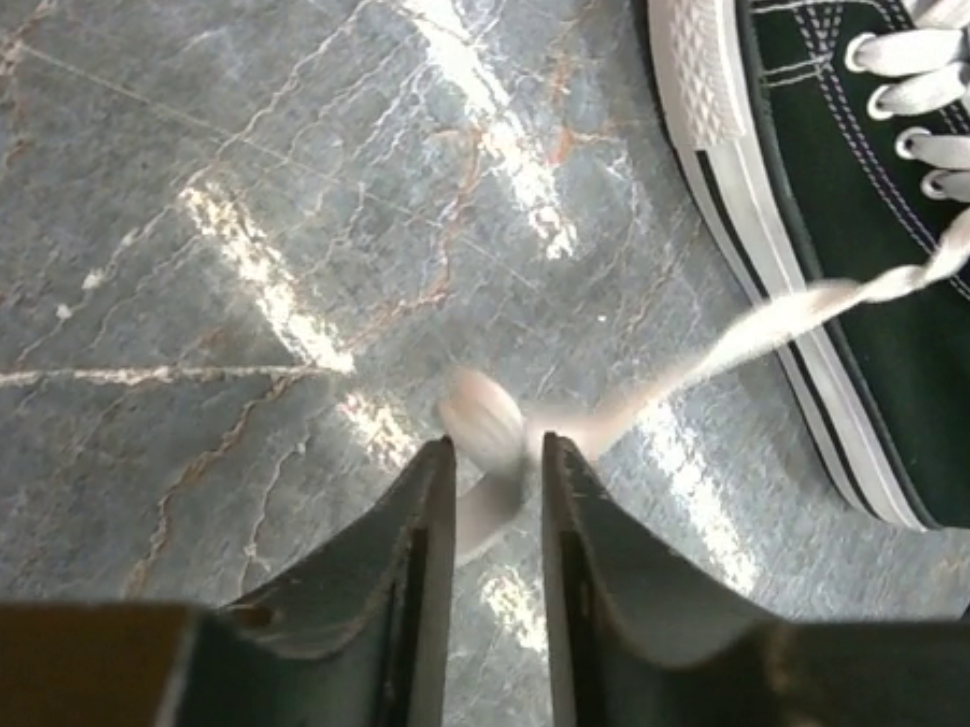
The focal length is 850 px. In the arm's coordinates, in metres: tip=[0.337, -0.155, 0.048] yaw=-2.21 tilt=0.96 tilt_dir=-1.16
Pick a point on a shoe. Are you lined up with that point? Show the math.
Shoe: pixel (874, 186)
Going straight down, the gripper lands at: (386, 423)
Offset right in the image ~ 0.135 m
Offset up in the image ~ 0.057 m
Image right, in the arm's axes = (cos(yaw), sin(yaw)) = (cos(-2.21), sin(-2.21)) = (-0.597, -0.803)
Image up, in the arm's axes = (-sin(yaw), cos(yaw)) = (0.803, -0.597)
Move = offset right * image right + offset up * image up = 0.135 * (-0.597, -0.803) + 0.057 * (0.803, -0.597) = (-0.035, -0.142) m
Target = tip + move = (0.337, -0.155) + (-0.035, -0.142) = (0.302, -0.297) m
Length of the move = sqrt((-0.035)**2 + (-0.142)**2) = 0.146 m
Lined up (within 0.02 m)? 0.146 >= 0.02, so no
